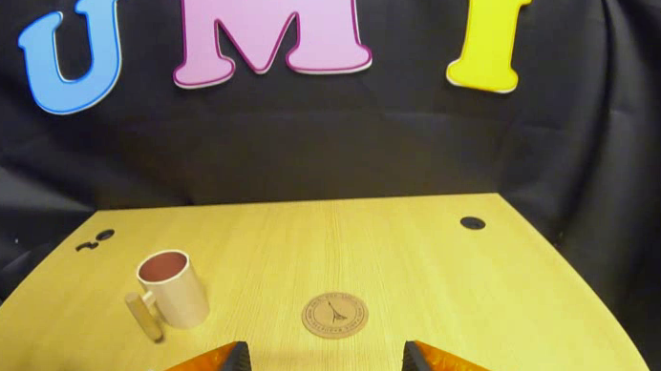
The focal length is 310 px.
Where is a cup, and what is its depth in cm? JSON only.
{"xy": [171, 291], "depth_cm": 31.7}
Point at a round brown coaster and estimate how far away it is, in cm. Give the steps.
Location: (334, 314)
Opposite edges: (301, 315), (368, 315)
Apparent size = 368 - 301 = 67 px
Real size ≈ 8.6 cm
Depth = focal length * real size / apparent size = 310 * 8.6 / 67 = 39.8 cm
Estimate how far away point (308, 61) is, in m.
0.463
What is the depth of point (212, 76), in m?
0.466
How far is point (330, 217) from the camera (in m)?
0.613
